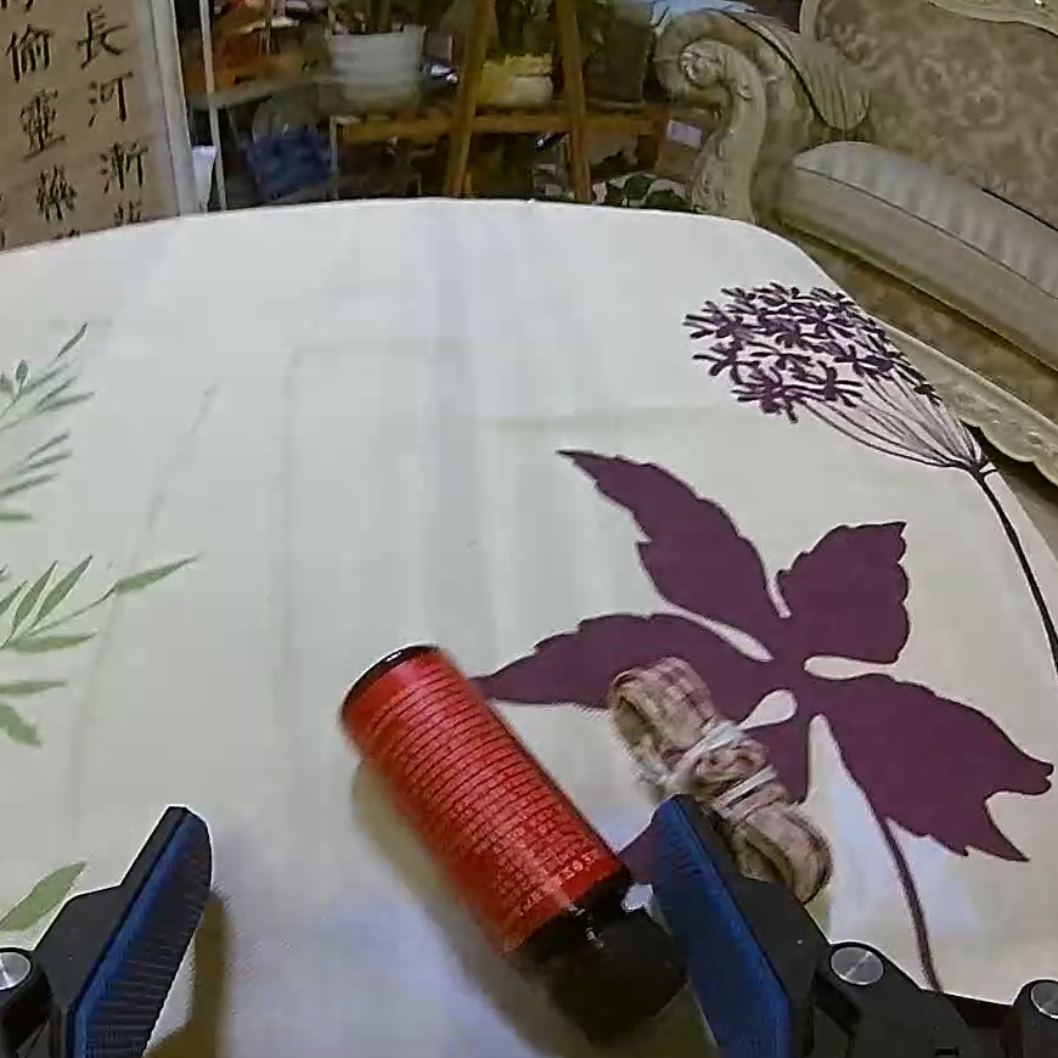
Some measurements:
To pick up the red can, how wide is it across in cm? Probably around 2.2 centimetres.
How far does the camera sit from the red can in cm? The camera is 10.6 centimetres from the red can.
